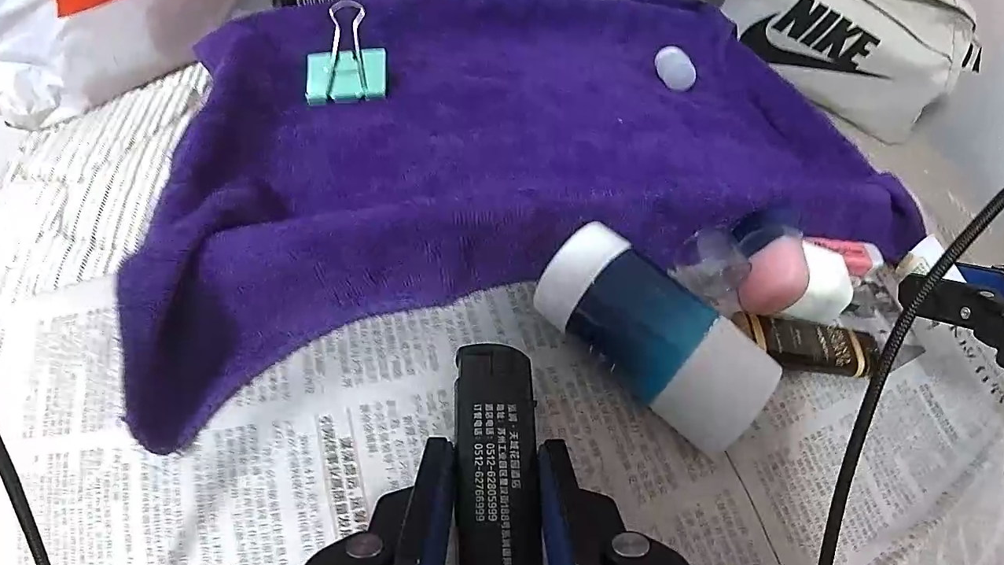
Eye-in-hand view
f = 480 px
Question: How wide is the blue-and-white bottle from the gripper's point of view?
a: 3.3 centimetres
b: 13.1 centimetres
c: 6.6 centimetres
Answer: a: 3.3 centimetres

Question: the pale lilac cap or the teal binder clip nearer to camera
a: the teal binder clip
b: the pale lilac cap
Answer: a: the teal binder clip

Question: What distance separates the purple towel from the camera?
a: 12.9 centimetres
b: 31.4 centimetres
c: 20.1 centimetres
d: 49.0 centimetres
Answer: c: 20.1 centimetres

